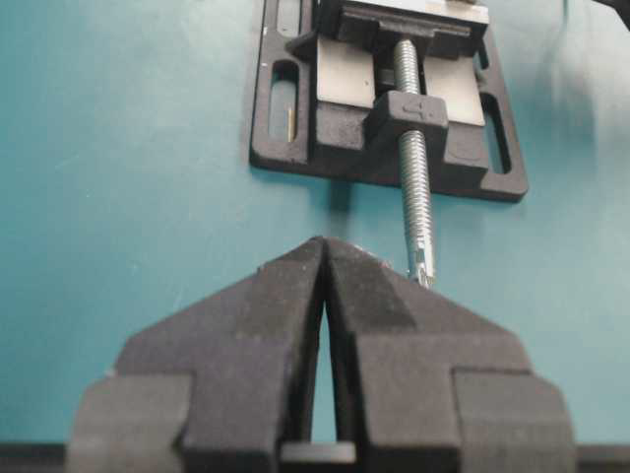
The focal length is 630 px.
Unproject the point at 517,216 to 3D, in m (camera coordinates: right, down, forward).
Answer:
(0.126, -0.010, 0.369)

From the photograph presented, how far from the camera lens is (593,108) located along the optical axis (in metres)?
0.444

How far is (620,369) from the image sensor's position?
0.322 meters

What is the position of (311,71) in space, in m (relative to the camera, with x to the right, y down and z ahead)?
(0.004, -0.099, 0.384)

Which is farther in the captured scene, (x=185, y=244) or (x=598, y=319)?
(x=598, y=319)

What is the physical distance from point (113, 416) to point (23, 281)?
0.239m

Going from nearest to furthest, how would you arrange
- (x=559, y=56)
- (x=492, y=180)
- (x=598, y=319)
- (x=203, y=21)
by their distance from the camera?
(x=598, y=319)
(x=492, y=180)
(x=203, y=21)
(x=559, y=56)

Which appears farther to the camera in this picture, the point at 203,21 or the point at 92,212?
the point at 203,21

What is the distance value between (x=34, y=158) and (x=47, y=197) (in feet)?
0.087

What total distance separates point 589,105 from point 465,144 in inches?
5.89

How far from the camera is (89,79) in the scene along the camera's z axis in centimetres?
36.2

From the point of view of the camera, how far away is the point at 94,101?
1.159 ft

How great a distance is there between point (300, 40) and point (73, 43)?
5.45 inches

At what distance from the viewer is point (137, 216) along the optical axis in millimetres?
316

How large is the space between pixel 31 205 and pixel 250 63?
0.540ft

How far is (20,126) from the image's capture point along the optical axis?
1.093ft

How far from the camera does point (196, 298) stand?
298 millimetres

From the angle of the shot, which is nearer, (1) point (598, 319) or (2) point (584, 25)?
(1) point (598, 319)

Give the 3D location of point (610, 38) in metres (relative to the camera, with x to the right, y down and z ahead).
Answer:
(0.247, -0.156, 0.501)

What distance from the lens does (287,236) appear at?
32.8 centimetres

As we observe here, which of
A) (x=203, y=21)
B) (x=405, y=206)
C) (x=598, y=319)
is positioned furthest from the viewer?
(x=203, y=21)

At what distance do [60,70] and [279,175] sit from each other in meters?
0.142

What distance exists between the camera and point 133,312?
0.940ft
